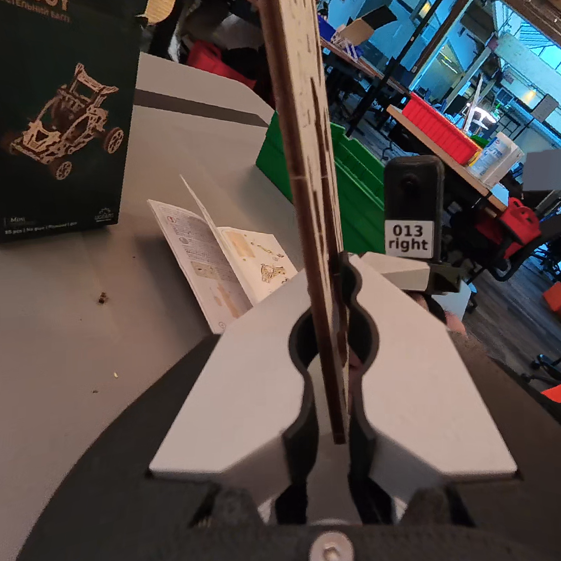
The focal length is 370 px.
Work out how far pixel <438, 114> is from pixel <330, 441>.
a. 7.630 m
b. 3.735 m
c. 1.829 m
Answer:
c
Work out how far pixel <348, 197> is from pixel <214, 360>.
a. 0.482 m
b. 0.047 m
c. 0.102 m
d. 0.222 m
Answer:
a
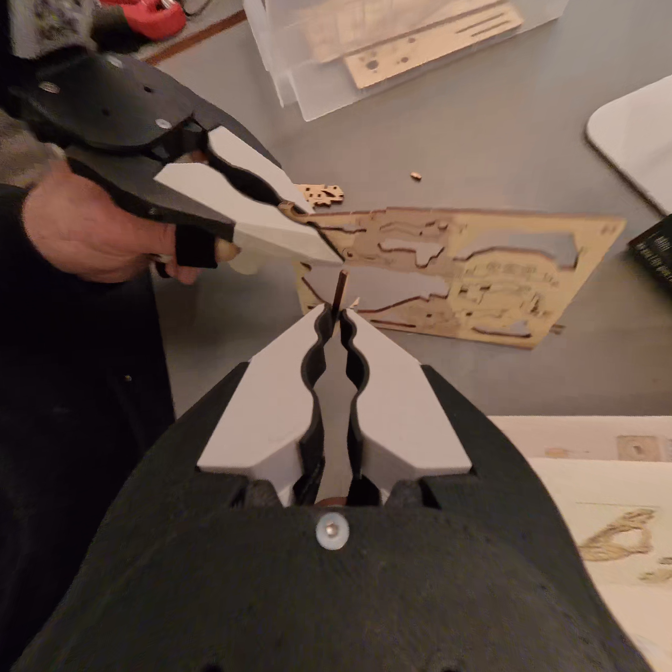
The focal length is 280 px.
Work out how far pixel <528, 397> is from pixel <525, 440>.
a. 0.083 m
b. 0.039 m
Answer:
b
Work out how far pixel <558, 476> is from pixel <597, 328>.
a. 0.045 m
b. 0.074 m
c. 0.120 m
Answer:
c
